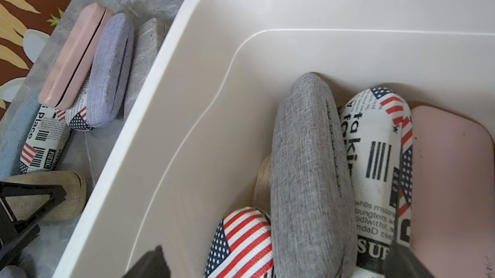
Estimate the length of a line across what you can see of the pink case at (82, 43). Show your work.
True size ≈ 15.9 cm
Opposite edges: (50, 107), (102, 5)
Apparent size = √((102 − 50)² + (107 − 5)²) = 114 px
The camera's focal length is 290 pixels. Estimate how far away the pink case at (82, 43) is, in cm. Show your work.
Depth = focal length × true size / apparent size = 290 × 15.9 / 114 = 40.4 cm
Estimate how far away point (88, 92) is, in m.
0.403
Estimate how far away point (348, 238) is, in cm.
15.8
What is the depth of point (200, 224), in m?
0.213
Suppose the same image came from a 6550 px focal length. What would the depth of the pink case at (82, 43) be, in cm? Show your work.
Depth = focal length × true size / apparent size = 6550 × 15.9 / 114 = 913.6 cm
